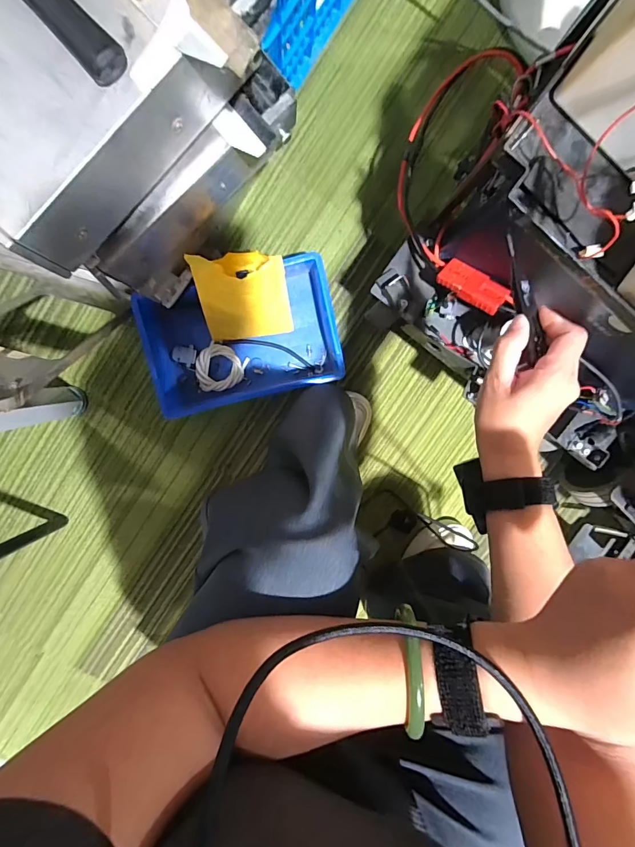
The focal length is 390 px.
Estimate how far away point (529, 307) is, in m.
0.318
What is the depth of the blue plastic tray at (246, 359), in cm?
64.5
